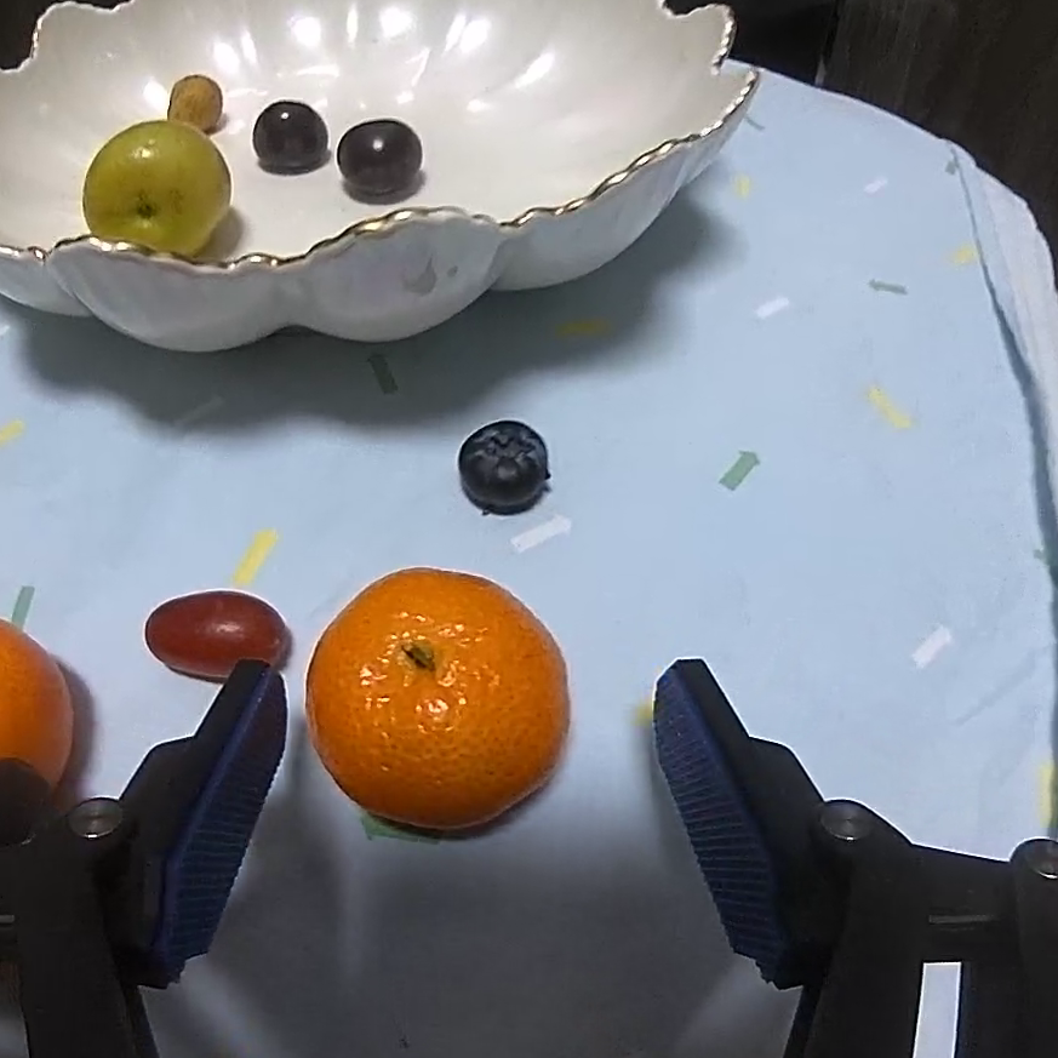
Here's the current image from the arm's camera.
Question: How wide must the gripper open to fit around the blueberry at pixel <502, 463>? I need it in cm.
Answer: around 2.0 centimetres

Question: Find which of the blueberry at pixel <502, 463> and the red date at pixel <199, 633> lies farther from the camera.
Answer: the blueberry

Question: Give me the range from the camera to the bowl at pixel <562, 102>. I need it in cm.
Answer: around 27.6 centimetres

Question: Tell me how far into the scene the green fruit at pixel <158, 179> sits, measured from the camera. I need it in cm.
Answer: around 19.3 centimetres

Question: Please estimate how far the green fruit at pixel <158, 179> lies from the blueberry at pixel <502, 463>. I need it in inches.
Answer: around 5.2 inches

